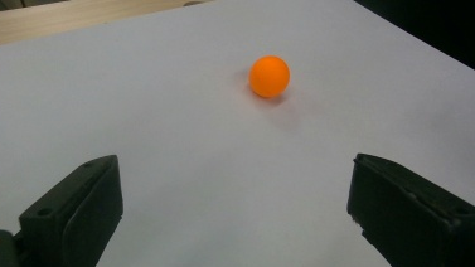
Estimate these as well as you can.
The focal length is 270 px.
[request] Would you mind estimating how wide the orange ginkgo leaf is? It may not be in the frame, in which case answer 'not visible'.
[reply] not visible
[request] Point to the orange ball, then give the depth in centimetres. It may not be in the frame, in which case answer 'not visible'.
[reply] 268,76, 25.8 centimetres
